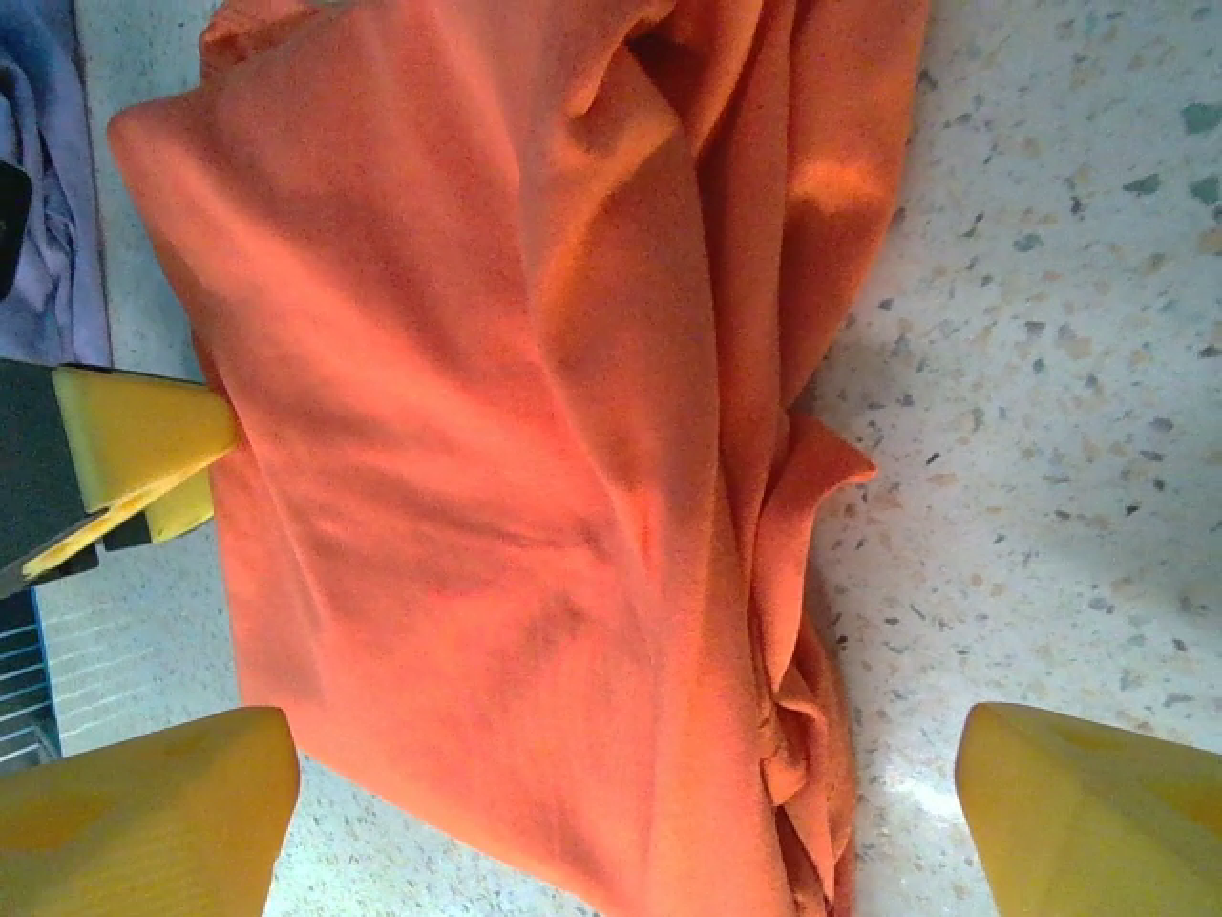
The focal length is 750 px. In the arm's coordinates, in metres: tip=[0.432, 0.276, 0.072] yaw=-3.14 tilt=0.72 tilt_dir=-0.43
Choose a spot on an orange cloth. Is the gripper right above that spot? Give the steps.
Orange cloth: at (604, 176)
Spot straight below the gripper: (737, 666)
Error right in the picture ~ -0.019 m
Error up in the picture ~ 0.072 m
Picture right, in the arm's axes = (cos(yaw), sin(yaw)) = (cos(-3.14), sin(-3.14)) = (-1.000, -0.002)
Picture up, in the arm's axes = (-sin(yaw), cos(yaw)) = (0.002, -1.000)
Move = error right * picture right + error up * picture up = -0.019 * (-1.000, -0.002) + 0.072 * (0.002, -1.000) = (0.019, -0.072) m
Goal = tip + move = (0.432, 0.276) + (0.019, -0.072) = (0.451, 0.204) m
Length of the move = sqrt(0.019**2 + (-0.072)**2) = 0.074 m
Lined up (within 0.02 m)? 0.074 >= 0.02, so no
